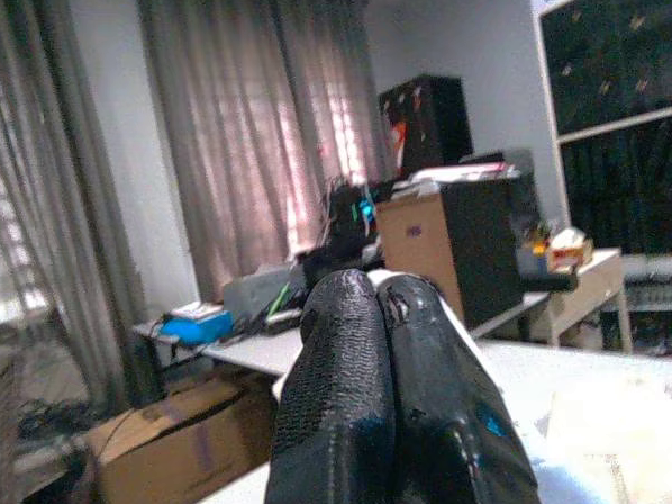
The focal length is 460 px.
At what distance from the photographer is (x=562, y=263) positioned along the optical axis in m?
1.343

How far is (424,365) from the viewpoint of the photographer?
65mm

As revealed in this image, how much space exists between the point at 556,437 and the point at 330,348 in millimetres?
576

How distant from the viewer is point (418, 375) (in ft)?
0.210

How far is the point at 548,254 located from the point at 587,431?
81.9cm

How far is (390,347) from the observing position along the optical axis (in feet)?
0.237

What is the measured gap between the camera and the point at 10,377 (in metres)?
1.111

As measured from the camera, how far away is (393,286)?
8.5 cm

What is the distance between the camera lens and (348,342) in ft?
0.231

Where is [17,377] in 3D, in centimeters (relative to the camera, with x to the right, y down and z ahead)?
(-78.5, 30.9, 111.8)

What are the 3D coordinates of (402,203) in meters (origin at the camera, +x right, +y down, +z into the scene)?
(0.162, -0.117, 1.112)

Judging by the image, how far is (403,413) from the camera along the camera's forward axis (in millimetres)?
62

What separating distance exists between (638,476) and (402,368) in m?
0.493

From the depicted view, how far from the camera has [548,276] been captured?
1.202m

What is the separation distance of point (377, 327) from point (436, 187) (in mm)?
1077

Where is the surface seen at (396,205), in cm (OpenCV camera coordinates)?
(14.8, -11.4, 113.2)
